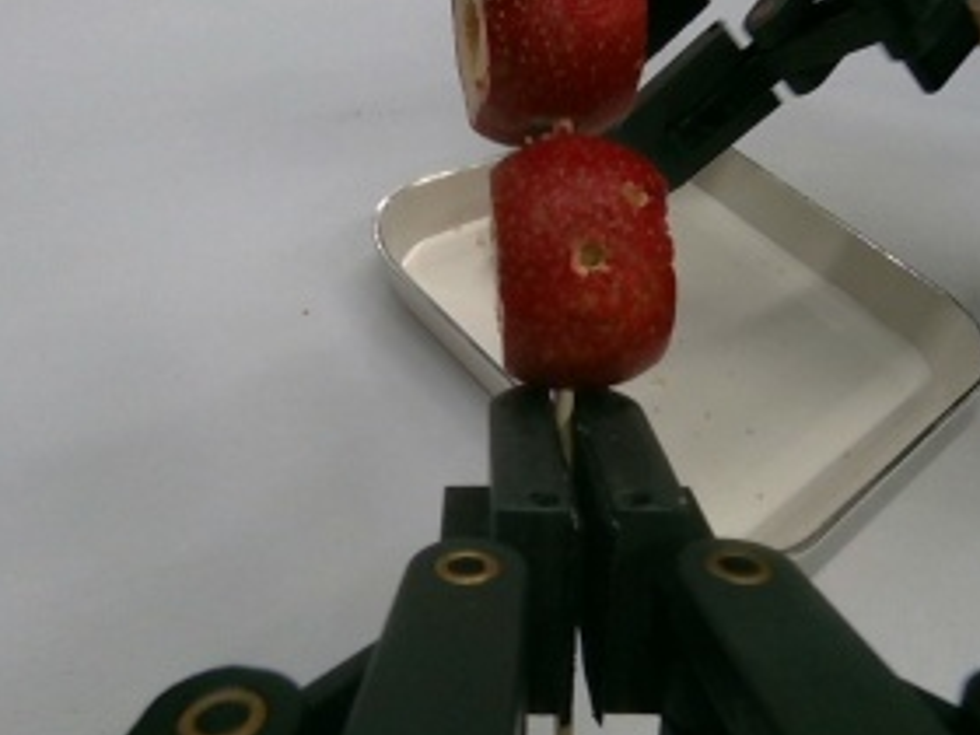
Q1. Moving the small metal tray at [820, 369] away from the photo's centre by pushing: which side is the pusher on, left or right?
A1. left

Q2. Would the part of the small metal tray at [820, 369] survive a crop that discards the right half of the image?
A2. no

